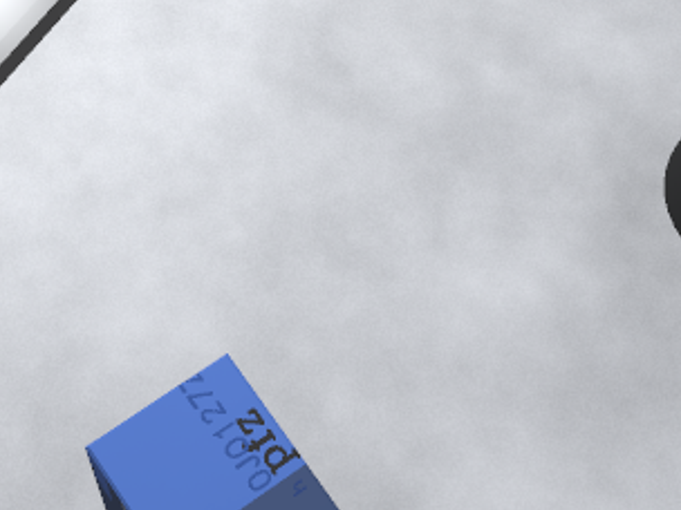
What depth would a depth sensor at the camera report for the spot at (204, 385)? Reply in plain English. It's 34.6 centimeters away.
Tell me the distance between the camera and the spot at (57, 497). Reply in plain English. It's roughly 42.5 centimeters from the lens.
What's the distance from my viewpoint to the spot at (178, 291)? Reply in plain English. It's 45.0 centimeters away.
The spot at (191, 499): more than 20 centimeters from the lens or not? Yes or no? Yes.
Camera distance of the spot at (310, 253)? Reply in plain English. The spot at (310, 253) sits about 45.8 centimeters away.
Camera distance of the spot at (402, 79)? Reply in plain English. 48.2 centimeters or so.
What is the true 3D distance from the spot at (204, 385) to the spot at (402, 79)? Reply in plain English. About 17.1 centimeters.
